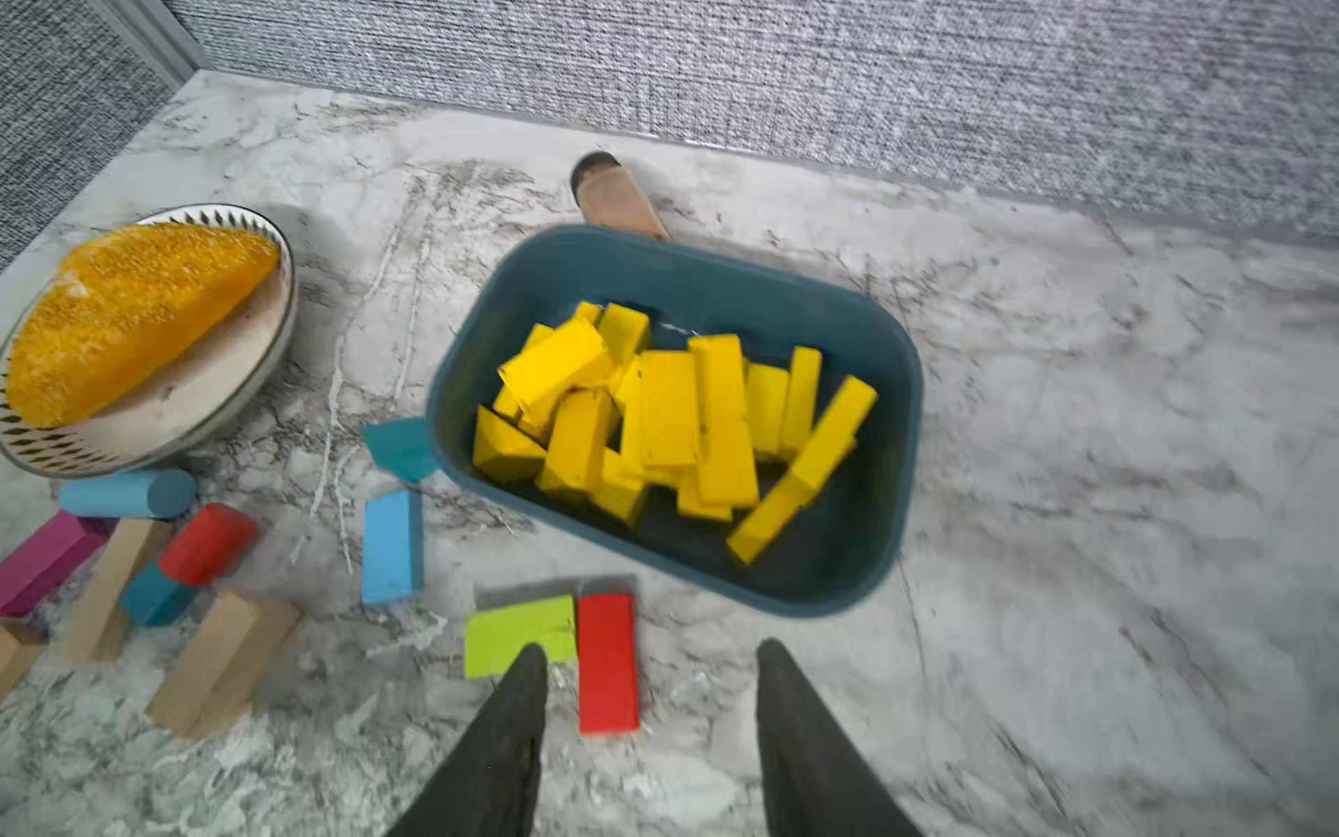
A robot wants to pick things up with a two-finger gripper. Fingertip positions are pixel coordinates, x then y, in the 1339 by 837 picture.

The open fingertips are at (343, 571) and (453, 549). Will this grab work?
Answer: Yes

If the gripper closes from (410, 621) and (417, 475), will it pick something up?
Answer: No

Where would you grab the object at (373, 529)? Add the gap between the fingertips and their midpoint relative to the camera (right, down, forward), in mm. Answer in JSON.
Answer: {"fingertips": [[356, 559], [439, 536]], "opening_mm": 51, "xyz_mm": [-155, 81, 287]}

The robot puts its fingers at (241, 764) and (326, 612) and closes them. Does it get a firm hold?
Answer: No

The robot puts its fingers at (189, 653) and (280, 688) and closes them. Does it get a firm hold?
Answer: Yes

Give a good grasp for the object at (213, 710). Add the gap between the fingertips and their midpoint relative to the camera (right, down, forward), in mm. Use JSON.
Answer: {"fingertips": [[213, 746], [301, 598]], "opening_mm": 74, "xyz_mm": [-219, 137, 262]}

